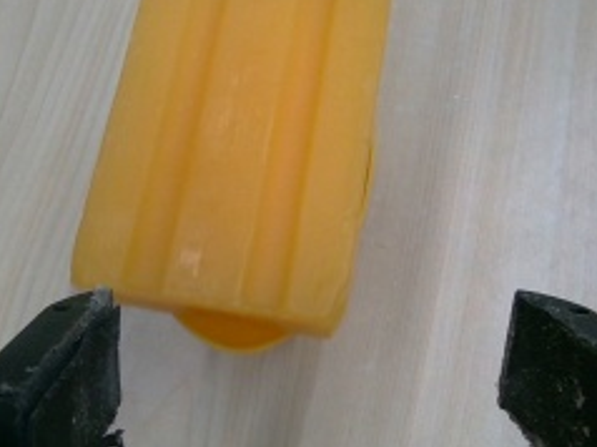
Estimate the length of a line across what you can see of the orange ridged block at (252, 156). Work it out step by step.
Real size ≈ 7.0 cm
Opposite edges: (109, 128), (367, 180)
Size in the image = √((367 − 109)² + (180 − 128)²) = 263 px
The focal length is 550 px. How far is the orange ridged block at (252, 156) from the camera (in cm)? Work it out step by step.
Distance from the camera = focal length × real size / size in the image = 550 × 7.0 / 263 = 14.6 cm
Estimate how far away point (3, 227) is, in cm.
23.7
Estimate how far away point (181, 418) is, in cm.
21.2
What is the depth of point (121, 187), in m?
0.141
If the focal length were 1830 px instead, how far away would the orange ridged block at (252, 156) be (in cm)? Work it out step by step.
Distance from the camera = focal length × real size / size in the image = 1830 × 7.0 / 263 = 48.7 cm
